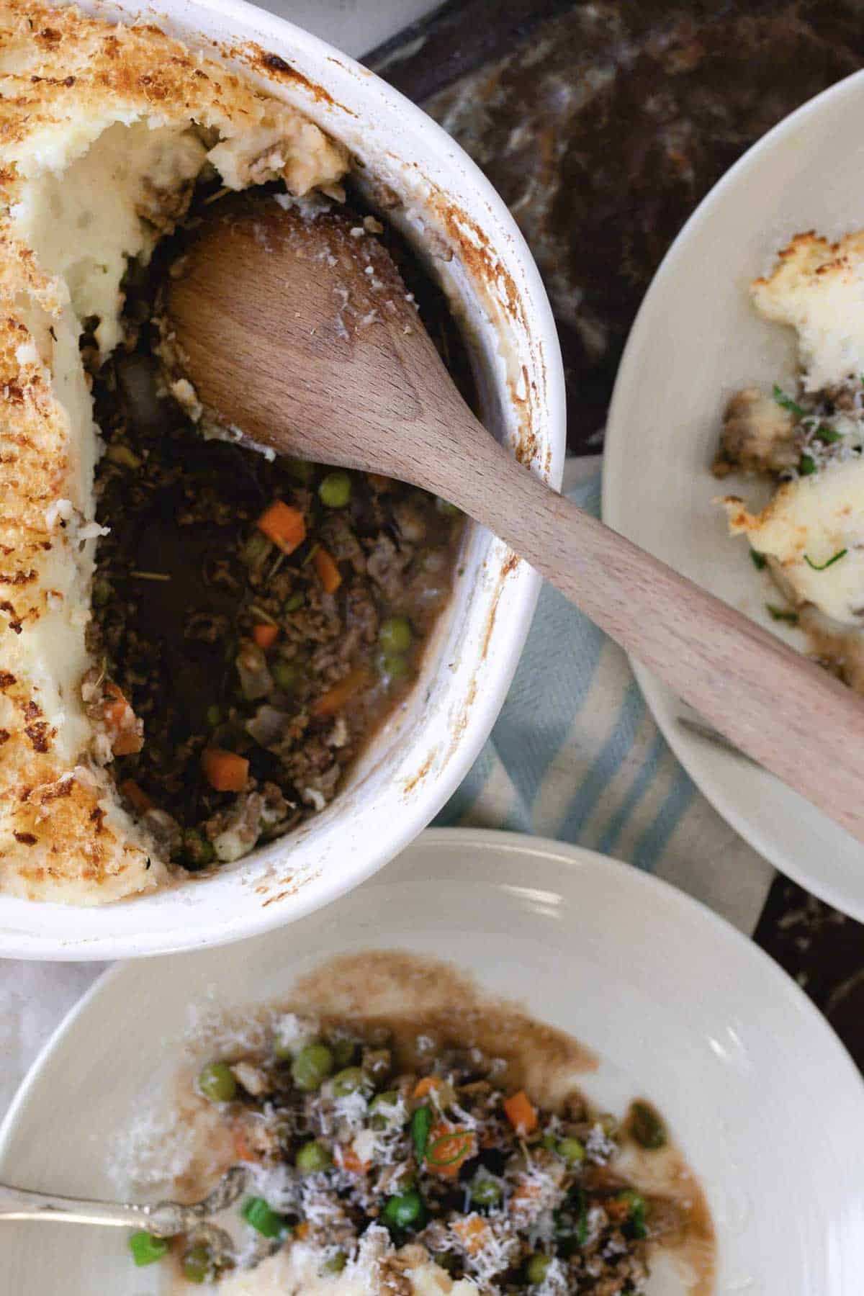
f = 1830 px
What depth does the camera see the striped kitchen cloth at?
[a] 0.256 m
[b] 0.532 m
[b] 0.532 m
